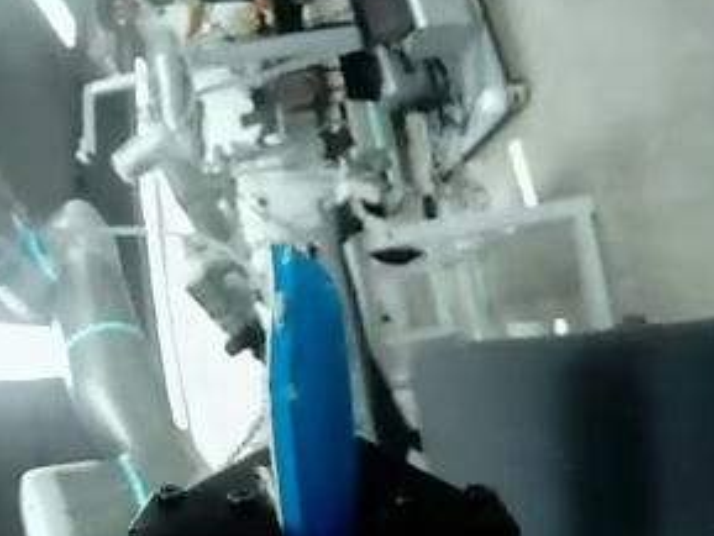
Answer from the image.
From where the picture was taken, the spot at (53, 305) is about 521 millimeters away.
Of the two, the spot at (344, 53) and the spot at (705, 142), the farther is the spot at (344, 53).
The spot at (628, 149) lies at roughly 1145 millimeters from the camera.
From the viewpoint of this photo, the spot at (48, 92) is 3932 millimeters away.
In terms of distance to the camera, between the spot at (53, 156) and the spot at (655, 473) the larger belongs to the spot at (53, 156).
